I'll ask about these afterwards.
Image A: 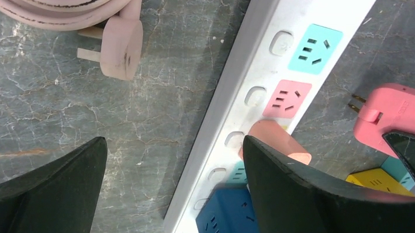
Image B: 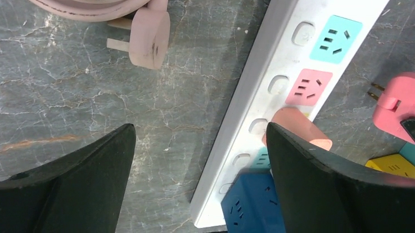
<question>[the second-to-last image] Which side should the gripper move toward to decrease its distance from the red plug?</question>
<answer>Right.</answer>
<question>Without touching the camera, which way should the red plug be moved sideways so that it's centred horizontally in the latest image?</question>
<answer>Left.</answer>
